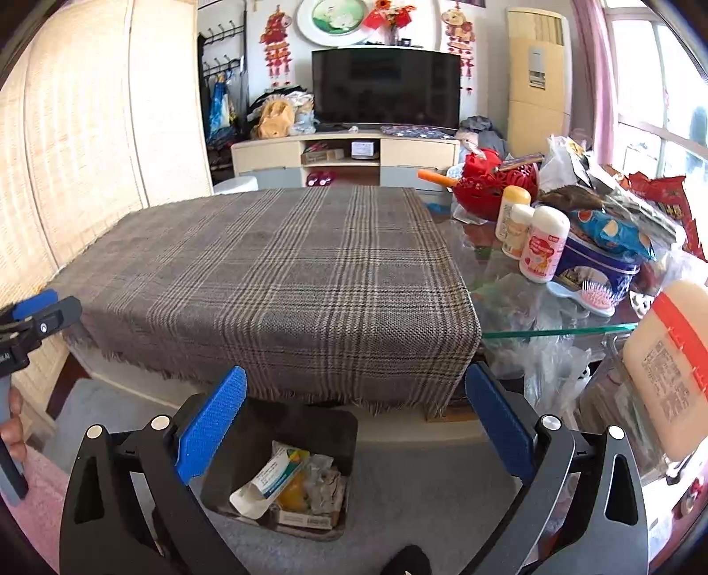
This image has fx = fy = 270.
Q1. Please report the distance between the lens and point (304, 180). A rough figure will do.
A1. Close to 67 inches.

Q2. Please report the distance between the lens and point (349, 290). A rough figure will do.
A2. Close to 13 inches.

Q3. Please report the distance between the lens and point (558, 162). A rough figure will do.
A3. Close to 18 inches.

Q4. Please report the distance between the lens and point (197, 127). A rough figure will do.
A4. Close to 41 inches.

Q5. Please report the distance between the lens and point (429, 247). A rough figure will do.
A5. Close to 16 inches.

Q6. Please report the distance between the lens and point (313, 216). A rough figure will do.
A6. Close to 21 inches.

